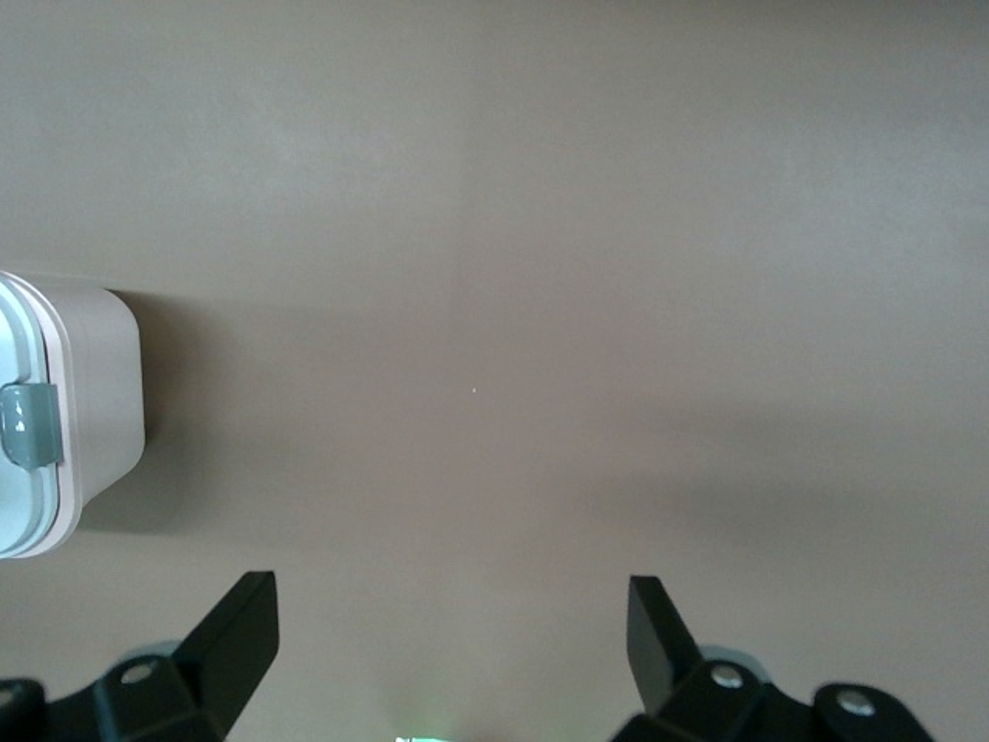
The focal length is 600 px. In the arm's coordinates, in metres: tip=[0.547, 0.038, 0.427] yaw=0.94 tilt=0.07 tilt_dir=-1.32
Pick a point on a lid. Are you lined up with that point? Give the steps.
Lid: pixel (28, 401)
Where the gripper would land: (503, 359)
Gap right in the image ≈ -0.336 m
Gap up in the image ≈ -0.003 m
Image right, in the arm's axes = (cos(yaw), sin(yaw)) = (cos(0.94), sin(0.94)) = (0.590, 0.808)
Image up, in the arm's axes = (-sin(yaw), cos(yaw)) = (-0.808, 0.590)
Move = gap right × image right + gap up × image up = -0.336 × (0.590, 0.808) + (-0.003) × (-0.808, 0.590) = (-0.196, -0.273) m
Target = tip + move = (0.547, 0.038) + (-0.196, -0.273) = (0.351, -0.235) m
Length of the move = √((-0.196)² + (-0.273)²) = 0.336 m
Lined up (within 0.02 m)? 0.336 ≥ 0.02, so no
